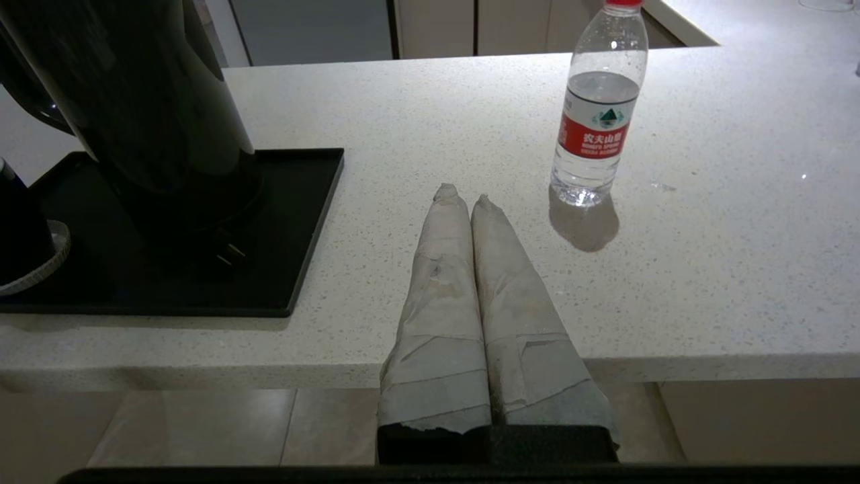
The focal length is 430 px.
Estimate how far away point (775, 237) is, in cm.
39.5
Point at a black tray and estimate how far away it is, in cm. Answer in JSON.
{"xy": [115, 279], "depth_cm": 39.5}
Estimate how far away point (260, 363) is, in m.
0.332
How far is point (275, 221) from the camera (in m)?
0.442
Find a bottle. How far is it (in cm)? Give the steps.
Location: (610, 52)
Opposite edges: (566, 93), (633, 108)
Apparent span = √((633 - 566)² + (108 - 93)²) = 69 px
Physical span ≈ 5.7 cm
Distance = focal length · physical span / apparent span = 430 · 5.7 / 69 = 35.5 cm
